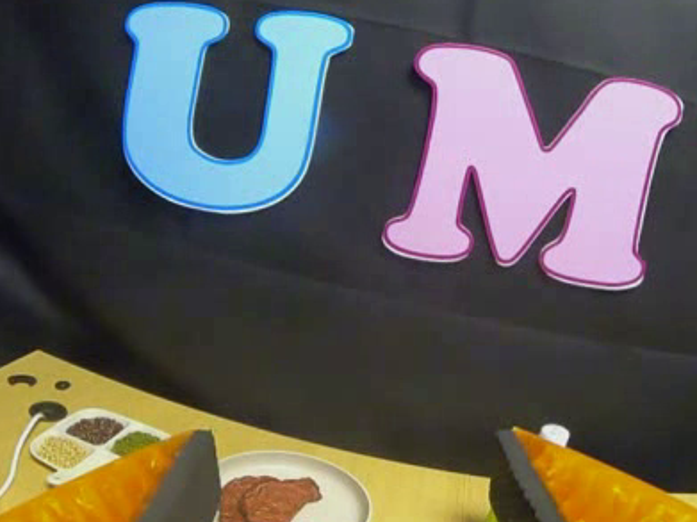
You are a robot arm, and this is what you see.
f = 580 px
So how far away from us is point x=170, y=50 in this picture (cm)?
74 centimetres.
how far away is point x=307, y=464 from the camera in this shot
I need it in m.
0.68 metres.
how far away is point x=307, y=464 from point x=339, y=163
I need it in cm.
44 centimetres.
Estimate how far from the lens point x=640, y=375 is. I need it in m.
0.72 metres.
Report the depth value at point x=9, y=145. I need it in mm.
837 millimetres.
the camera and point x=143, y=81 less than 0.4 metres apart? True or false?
False.
